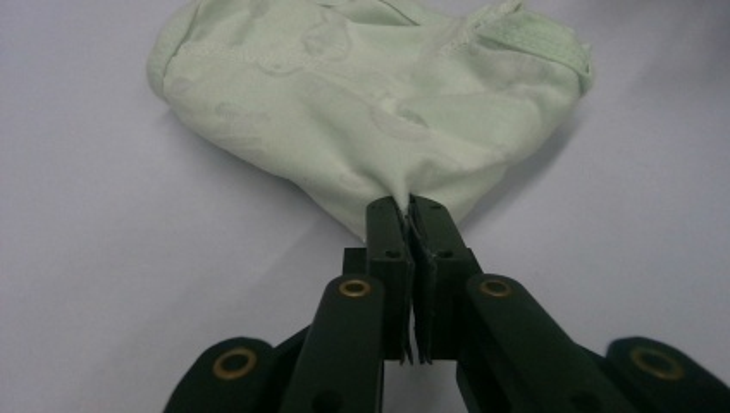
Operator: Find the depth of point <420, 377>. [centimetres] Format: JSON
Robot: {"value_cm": 9.9}
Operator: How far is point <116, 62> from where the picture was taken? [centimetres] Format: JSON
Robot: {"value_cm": 16.4}
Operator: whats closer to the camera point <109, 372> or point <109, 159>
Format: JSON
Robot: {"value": "point <109, 372>"}
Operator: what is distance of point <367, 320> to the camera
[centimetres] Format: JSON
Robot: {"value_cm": 6.1}
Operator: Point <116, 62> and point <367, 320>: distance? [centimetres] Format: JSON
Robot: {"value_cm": 17.3}
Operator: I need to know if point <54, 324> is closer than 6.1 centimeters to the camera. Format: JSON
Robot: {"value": false}
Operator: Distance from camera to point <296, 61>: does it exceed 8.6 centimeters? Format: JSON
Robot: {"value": true}
